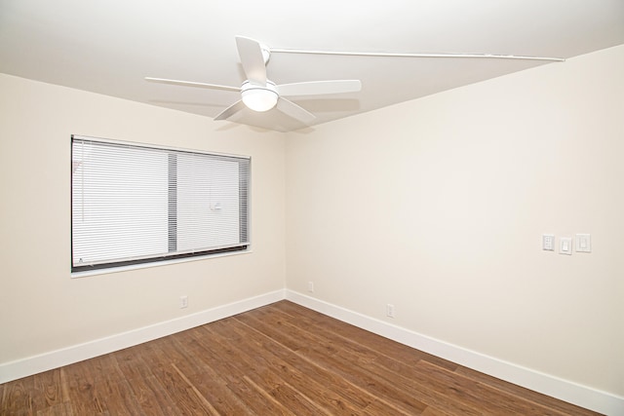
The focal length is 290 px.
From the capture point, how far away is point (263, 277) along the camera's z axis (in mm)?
4199

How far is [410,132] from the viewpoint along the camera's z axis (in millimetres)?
3018

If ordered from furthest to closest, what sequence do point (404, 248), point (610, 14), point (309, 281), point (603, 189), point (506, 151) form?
1. point (309, 281)
2. point (404, 248)
3. point (506, 151)
4. point (603, 189)
5. point (610, 14)

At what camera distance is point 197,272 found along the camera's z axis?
139 inches

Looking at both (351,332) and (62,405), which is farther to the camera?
(351,332)

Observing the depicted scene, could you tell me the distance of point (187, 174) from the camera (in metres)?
3.47

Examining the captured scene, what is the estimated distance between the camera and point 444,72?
7.68 ft

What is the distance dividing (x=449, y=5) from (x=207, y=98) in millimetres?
2275

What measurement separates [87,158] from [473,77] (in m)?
3.60

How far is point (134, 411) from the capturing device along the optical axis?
2094mm

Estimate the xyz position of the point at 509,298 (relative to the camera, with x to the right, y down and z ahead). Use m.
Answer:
(1.64, 0.75, 2.41)

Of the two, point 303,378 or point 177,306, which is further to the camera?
point 177,306

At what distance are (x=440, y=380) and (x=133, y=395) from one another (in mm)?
2474

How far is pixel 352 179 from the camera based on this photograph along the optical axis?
3.57 m

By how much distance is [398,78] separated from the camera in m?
2.46

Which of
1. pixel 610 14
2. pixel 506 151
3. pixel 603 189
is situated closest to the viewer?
pixel 610 14

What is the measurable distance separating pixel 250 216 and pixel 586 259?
3.46 m

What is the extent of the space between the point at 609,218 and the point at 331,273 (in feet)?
8.80

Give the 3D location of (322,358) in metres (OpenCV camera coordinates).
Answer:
(0.10, 1.44, 2.79)

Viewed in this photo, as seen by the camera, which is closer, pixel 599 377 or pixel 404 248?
pixel 599 377

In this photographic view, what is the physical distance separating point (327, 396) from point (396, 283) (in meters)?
1.36

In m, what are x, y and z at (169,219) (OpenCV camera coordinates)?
(-1.65, 0.14, 3.36)

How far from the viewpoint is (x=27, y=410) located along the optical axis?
2.09m
